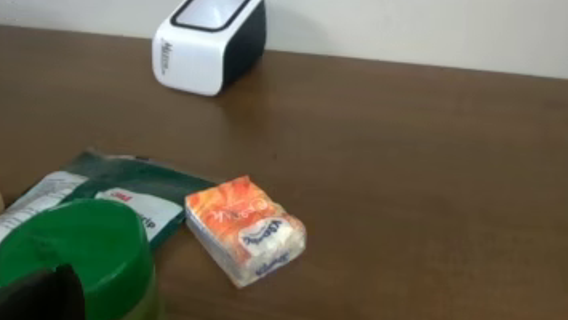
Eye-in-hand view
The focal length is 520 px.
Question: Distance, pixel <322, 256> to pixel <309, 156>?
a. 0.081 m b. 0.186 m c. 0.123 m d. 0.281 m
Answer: c

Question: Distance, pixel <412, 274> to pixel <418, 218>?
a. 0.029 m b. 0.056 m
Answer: b

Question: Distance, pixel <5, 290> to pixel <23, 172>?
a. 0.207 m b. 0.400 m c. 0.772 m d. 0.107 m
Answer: b

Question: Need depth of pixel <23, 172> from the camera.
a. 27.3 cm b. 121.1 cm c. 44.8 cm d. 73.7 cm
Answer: c

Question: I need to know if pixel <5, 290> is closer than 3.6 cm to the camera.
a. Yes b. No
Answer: b

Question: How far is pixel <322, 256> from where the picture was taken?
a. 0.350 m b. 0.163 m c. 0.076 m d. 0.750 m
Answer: a

